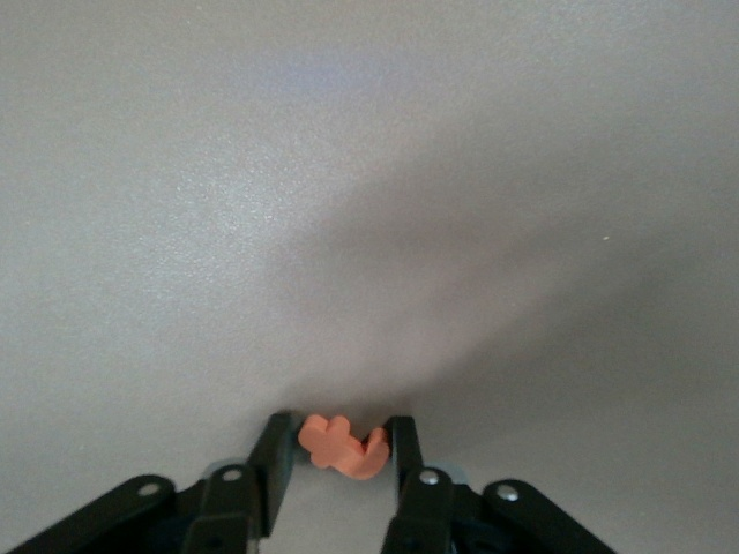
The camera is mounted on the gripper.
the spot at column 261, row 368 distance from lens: 156 millimetres
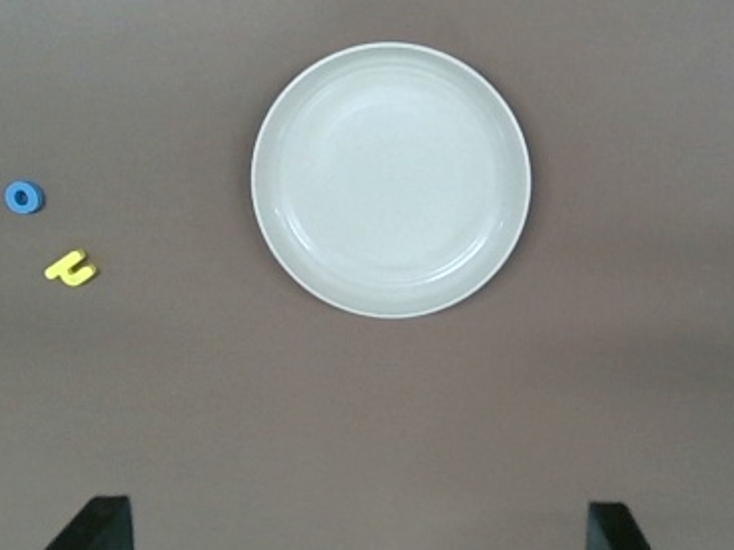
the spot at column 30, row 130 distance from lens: 587 millimetres
